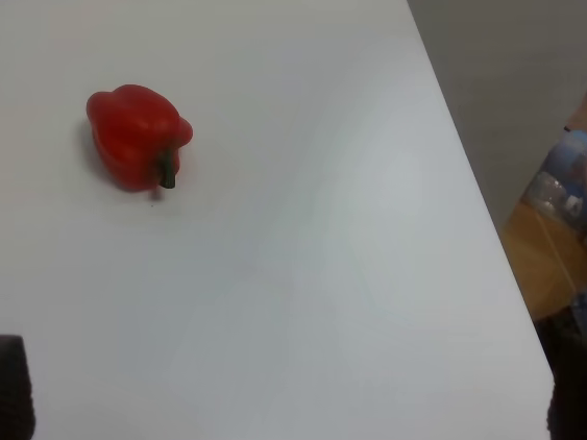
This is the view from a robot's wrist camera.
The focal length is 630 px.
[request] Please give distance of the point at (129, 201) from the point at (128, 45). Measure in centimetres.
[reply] roughly 17.1 cm
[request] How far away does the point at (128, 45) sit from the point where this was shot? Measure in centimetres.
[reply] roughly 52.7 cm
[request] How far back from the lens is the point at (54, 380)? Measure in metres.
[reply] roughly 0.346 m
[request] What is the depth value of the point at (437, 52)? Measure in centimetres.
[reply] roughly 82.2 cm
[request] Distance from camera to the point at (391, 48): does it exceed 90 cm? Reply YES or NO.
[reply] NO
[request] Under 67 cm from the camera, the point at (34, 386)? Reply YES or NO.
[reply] YES
